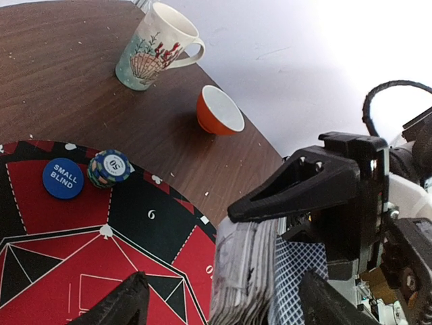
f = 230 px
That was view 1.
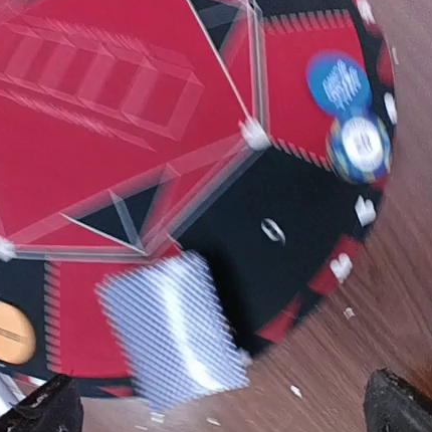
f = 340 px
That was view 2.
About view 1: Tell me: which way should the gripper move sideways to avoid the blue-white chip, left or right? right
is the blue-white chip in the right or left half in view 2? right
